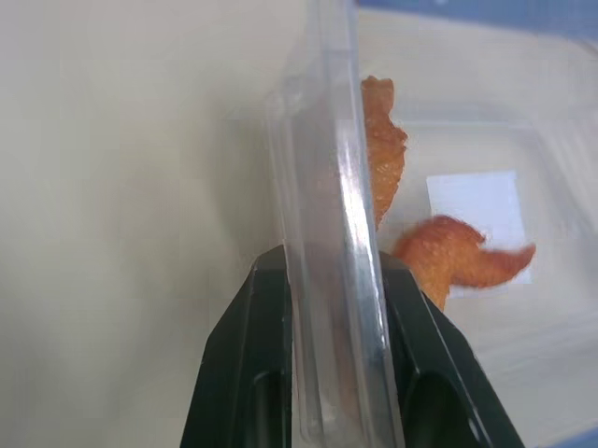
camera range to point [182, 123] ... 127 mm.
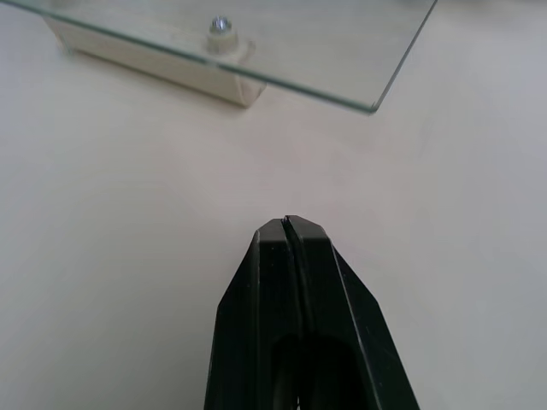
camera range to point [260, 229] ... 82 mm.
